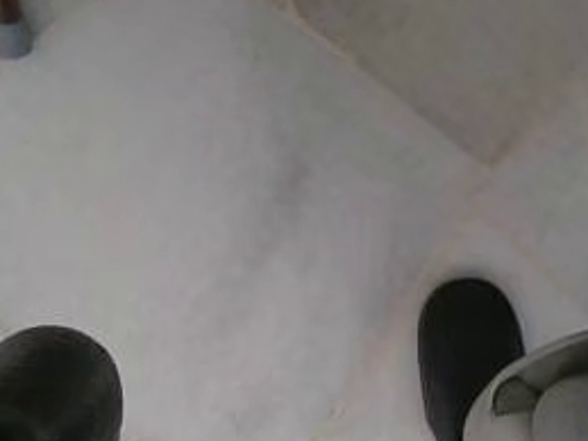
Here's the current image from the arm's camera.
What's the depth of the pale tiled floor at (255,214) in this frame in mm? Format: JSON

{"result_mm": 593}

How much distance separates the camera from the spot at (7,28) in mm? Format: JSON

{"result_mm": 582}

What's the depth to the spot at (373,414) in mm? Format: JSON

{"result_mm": 581}

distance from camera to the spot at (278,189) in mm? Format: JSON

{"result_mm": 593}

